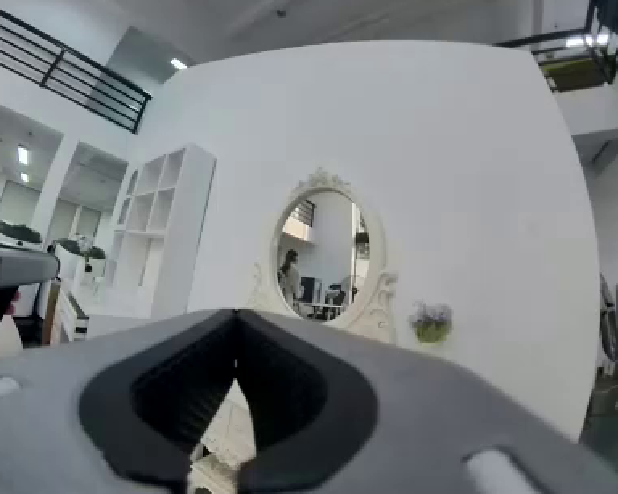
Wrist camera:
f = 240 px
As far as I can tell, the spot at pixel (86, 179) is 3.2 meters from the camera.
From the lens, the spot at pixel (295, 12) is about 3.2 meters away.
The distance from the camera to the spot at pixel (269, 227) is 1.2 meters.
Looking through the camera, the spot at pixel (306, 132) is about 1.2 meters away.
The camera sees the spot at pixel (102, 161) at a depth of 2.8 meters.
The spot at pixel (353, 95) appears at a camera distance of 1.1 meters.
